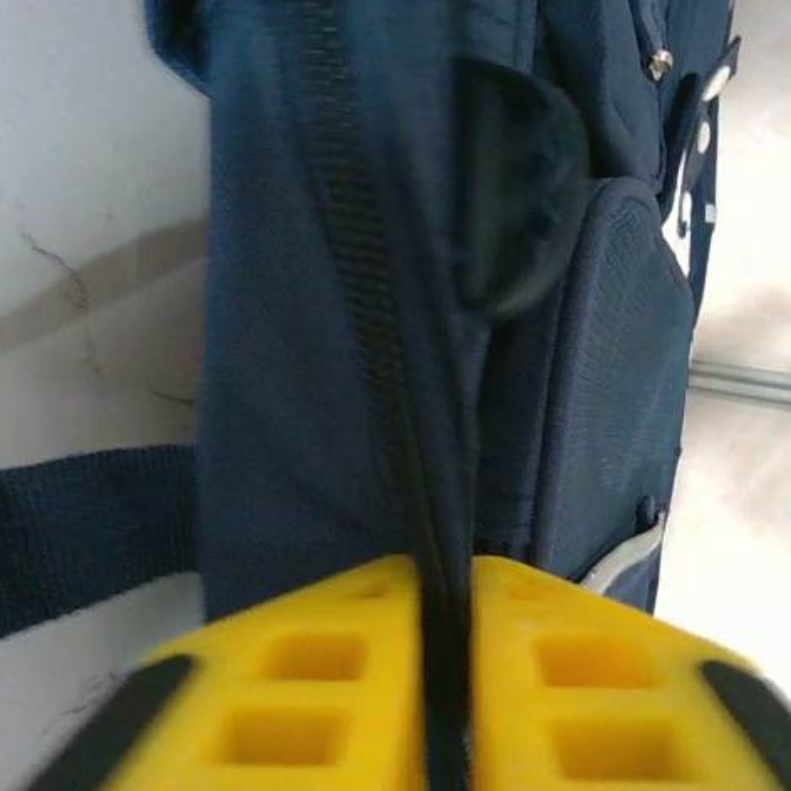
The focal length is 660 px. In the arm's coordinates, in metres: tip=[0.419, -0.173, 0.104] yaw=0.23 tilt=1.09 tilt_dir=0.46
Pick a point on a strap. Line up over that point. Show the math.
Strap: pixel (14, 548)
Going straight down, the gripper lands at: (303, 541)
Offset right in the picture ~ -0.019 m
Offset up in the picture ~ -0.008 m
Picture right, in the arm's axes = (cos(yaw), sin(yaw)) = (cos(0.23), sin(0.23)) = (0.974, 0.228)
Picture up, in the arm's axes = (-sin(yaw), cos(yaw)) = (-0.228, 0.974)
Move = offset right * picture right + offset up * picture up = -0.019 * (0.974, 0.228) + (-0.008) * (-0.228, 0.974) = (-0.017, -0.012) m
Target = tip + move = (0.419, -0.173) + (-0.017, -0.012) = (0.402, -0.185) m
Distance to move = sqrt((-0.017)**2 + (-0.012)**2) = 0.021 m
Already lined up (within 0.02 m)? 0.021 >= 0.02, so no
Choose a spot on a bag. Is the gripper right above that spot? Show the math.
Bag: pixel (413, 434)
Going straight down, the gripper lands at: (303, 541)
Offset right in the picture ~ -0.009 m, after correcting for the viewing angle (in raw pixels, the point is right of the landing spot)
Offset up in the picture ~ 0.027 m
Picture right, in the arm's axes = (cos(yaw), sin(yaw)) = (cos(0.23), sin(0.23)) = (0.974, 0.228)
Picture up, in the arm's axes = (-sin(yaw), cos(yaw)) = (-0.228, 0.974)
Move = offset right * picture right + offset up * picture up = -0.009 * (0.974, 0.228) + 0.027 * (-0.228, 0.974) = (-0.015, 0.024) m
Target = tip + move = (0.419, -0.173) + (-0.015, 0.024) = (0.404, -0.149) m
Distance to move = sqrt((-0.015)**2 + 0.024**2) = 0.028 m
Lined up (within 0.02 m)? 0.028 >= 0.02, so no
